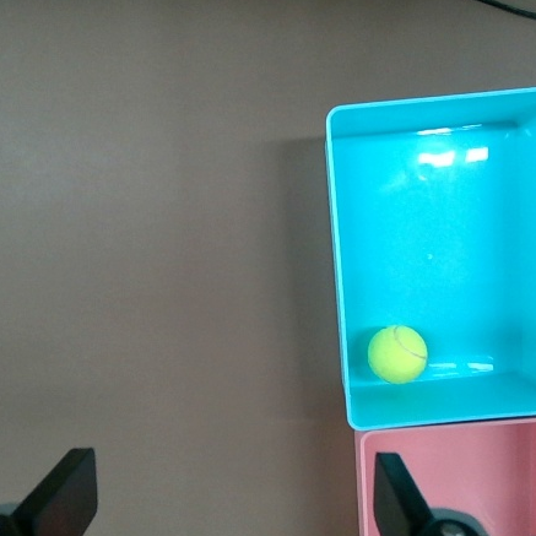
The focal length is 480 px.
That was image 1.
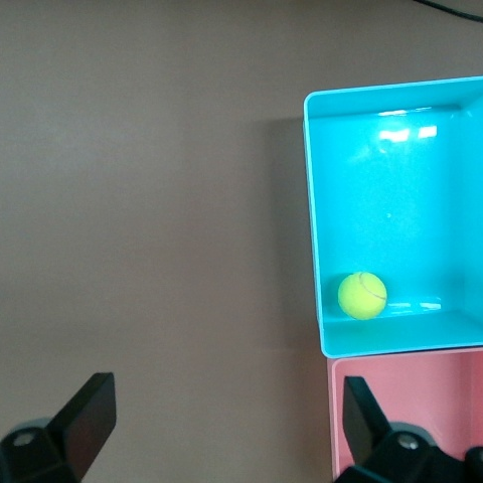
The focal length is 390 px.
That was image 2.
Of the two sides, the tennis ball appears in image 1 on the right.
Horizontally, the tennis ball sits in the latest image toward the right.
